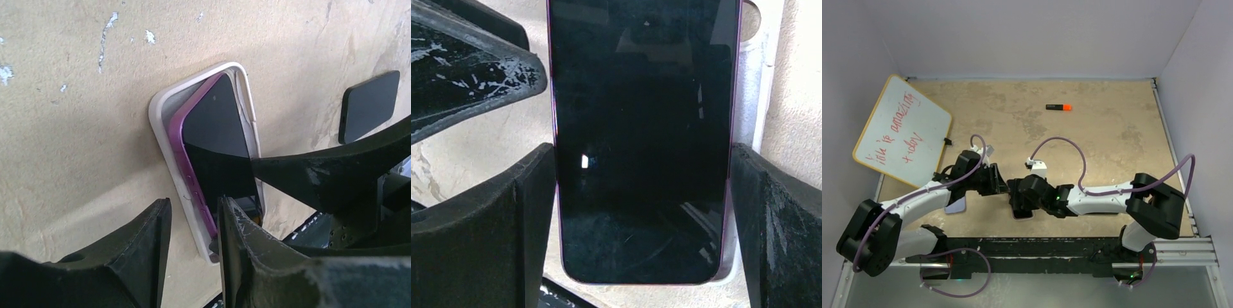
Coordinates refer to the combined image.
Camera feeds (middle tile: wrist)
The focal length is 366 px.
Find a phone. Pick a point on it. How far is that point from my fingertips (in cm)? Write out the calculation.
Where the fingertips would meet: at (645, 151), depth ≈ 15.0 cm
Phone: at (643, 74), depth ≈ 13.9 cm
Ahead = object depth − fingertip depth = 13.9 − 15.0 = -1.1 cm
Right of the fingertips ≈ -0.1 cm
Down from the fingertips ≈ -3.0 cm
Distance = √(ahead² + right² + down²) = √((-1.1)² + (-0.1)² + (-3.0)²) = 3.2 cm
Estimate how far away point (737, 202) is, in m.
0.134
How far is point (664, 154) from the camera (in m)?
0.145
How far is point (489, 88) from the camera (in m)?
0.116
